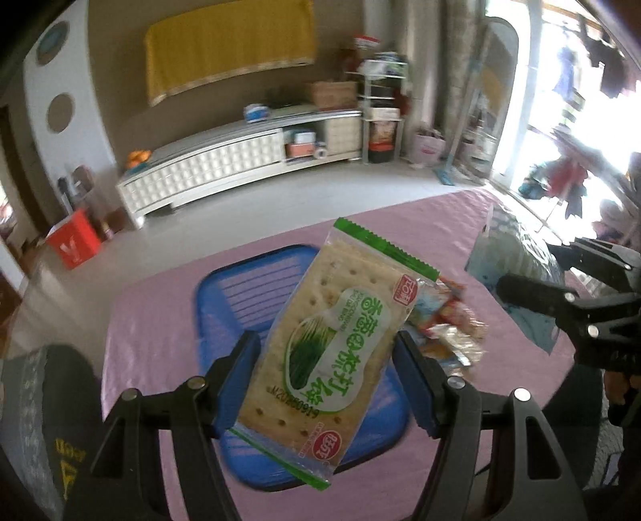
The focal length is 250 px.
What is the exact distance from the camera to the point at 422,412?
0.069m

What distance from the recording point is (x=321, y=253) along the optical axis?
0.129m

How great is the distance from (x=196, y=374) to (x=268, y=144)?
146.3cm

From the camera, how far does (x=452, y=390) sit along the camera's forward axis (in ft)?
0.220

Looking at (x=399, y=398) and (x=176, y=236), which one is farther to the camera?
(x=176, y=236)

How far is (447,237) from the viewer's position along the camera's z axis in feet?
1.703

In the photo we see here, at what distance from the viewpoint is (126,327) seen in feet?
1.218

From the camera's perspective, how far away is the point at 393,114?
146.5 cm

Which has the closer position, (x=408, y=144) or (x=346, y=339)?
(x=346, y=339)

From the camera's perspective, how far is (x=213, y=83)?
47.12 inches

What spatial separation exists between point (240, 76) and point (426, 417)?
6.256 feet

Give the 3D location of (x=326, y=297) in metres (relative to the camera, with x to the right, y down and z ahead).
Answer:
(0.001, 0.014, 0.116)

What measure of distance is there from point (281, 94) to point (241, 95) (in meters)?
0.289

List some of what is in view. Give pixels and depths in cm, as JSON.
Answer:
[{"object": "green-and-white cracker packet", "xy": [329, 341], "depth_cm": 10.6}, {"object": "tablecloth", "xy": [152, 320], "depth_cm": 38.5}, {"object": "bag", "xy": [517, 256], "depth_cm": 10.8}, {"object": "blue plastic basket", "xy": [232, 289], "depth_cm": 31.8}]

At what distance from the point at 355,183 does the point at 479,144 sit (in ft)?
5.366

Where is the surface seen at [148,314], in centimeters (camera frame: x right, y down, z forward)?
(-35.4, 9.2, 39.3)

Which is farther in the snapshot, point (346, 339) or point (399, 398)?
point (399, 398)

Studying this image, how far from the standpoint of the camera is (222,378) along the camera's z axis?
0.074 metres
